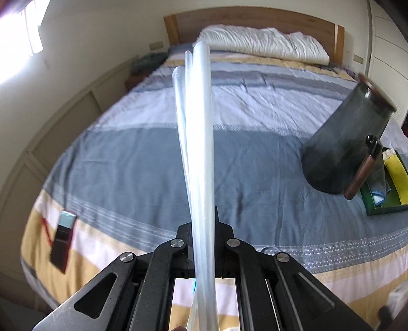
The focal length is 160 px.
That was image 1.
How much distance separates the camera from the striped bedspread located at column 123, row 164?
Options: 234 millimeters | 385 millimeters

385 millimeters

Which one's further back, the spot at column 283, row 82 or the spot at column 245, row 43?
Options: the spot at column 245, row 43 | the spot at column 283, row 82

the spot at column 245, row 43

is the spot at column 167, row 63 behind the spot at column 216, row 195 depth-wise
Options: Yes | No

Yes

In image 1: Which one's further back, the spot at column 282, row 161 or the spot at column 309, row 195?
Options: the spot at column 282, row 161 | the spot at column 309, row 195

the spot at column 282, row 161

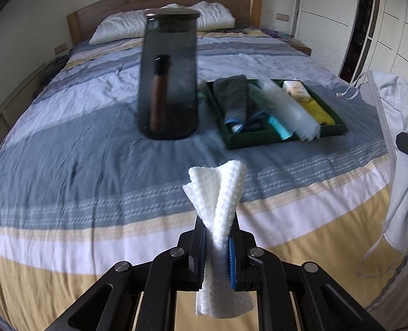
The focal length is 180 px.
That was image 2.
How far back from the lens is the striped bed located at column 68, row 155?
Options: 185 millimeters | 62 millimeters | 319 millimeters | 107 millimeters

319 millimeters

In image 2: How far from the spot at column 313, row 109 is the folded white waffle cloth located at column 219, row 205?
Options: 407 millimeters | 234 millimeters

407 millimeters

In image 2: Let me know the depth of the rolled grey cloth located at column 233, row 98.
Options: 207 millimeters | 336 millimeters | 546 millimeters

336 millimeters

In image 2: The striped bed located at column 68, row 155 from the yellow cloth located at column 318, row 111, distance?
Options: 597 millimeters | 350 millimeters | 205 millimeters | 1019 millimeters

597 millimeters

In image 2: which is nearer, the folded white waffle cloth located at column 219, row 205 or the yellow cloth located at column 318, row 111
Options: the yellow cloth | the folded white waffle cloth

the folded white waffle cloth

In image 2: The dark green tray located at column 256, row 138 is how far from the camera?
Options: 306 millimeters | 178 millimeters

306 millimeters

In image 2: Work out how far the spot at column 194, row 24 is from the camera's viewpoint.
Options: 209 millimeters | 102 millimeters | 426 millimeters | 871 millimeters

209 millimeters

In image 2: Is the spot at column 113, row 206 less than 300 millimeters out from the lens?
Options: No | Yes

Yes

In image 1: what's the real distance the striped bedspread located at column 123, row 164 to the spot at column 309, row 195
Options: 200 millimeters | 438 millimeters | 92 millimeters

438 millimeters

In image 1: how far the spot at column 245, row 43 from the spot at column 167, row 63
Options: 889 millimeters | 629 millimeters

629 millimeters

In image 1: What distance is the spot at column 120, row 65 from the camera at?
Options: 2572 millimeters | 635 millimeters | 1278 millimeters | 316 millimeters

1278 millimeters

